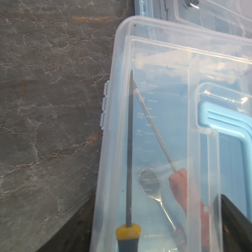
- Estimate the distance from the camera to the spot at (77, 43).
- 21.7 cm
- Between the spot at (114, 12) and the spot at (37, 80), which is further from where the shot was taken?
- the spot at (114, 12)
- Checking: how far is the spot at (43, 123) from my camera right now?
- 19.2 cm
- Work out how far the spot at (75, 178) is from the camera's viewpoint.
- 18.9 cm
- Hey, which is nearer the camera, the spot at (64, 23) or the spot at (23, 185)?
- the spot at (23, 185)
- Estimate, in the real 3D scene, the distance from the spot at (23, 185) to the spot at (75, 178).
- 5.0 cm
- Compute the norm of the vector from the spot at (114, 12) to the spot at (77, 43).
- 8.4 cm
